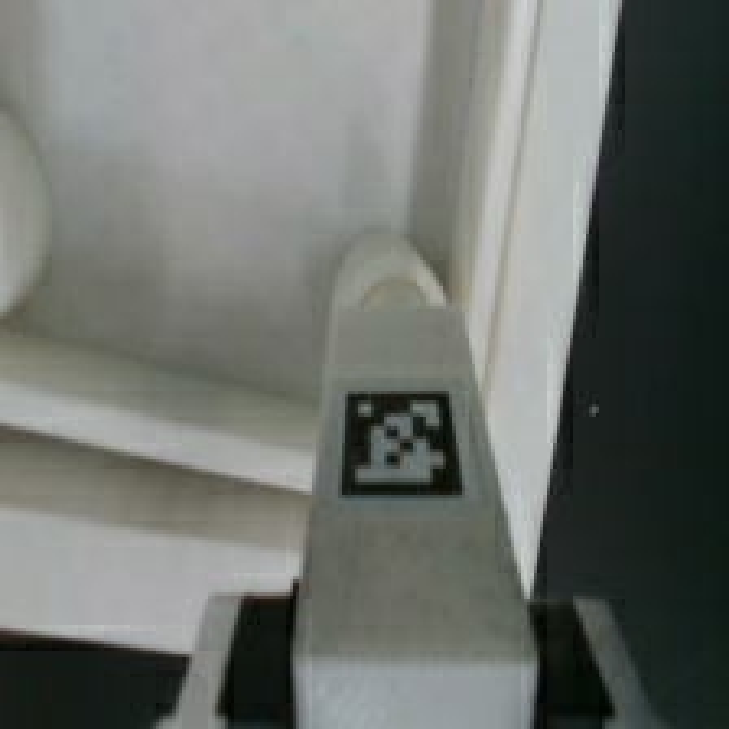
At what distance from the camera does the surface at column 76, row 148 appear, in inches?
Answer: 5.8
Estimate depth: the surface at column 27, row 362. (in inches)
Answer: 5.6
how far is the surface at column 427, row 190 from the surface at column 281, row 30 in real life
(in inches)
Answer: 2.0
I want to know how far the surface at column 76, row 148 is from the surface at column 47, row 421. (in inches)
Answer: 1.7
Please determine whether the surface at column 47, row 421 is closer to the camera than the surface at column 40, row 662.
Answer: Yes
